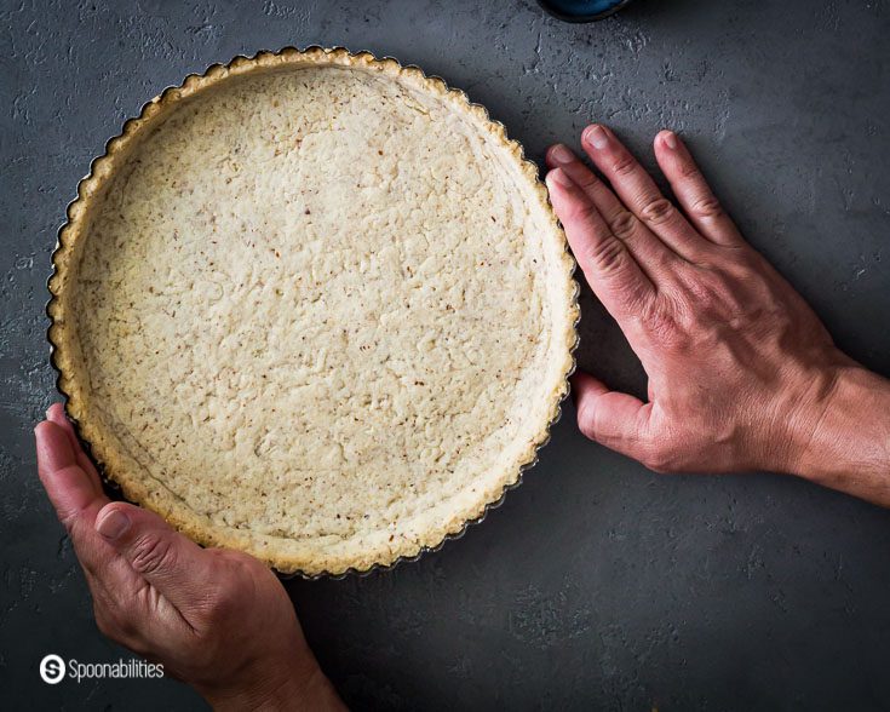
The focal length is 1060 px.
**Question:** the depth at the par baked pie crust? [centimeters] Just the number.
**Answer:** 49.8

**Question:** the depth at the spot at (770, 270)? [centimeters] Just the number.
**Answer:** 52.1

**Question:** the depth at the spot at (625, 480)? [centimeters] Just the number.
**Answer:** 53.5

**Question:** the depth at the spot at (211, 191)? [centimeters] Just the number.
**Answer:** 49.3

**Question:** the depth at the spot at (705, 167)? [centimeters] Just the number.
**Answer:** 52.7

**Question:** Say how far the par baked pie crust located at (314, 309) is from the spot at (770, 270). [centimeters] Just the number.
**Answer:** 22.4

